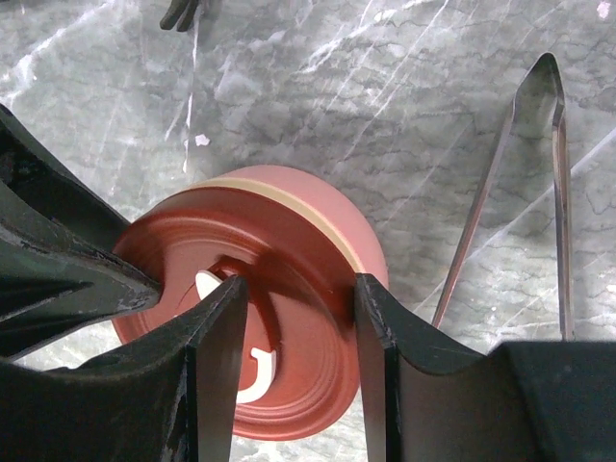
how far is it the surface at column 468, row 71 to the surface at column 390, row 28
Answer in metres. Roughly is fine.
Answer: 0.04 m
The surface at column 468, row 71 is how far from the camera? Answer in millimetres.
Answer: 162 mm
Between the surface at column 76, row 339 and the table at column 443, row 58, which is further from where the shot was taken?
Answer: The surface at column 76, row 339
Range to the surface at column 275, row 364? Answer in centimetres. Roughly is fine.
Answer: 16 cm
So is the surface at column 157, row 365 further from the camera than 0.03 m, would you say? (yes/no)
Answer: Yes
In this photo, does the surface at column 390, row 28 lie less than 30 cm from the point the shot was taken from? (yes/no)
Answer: Yes
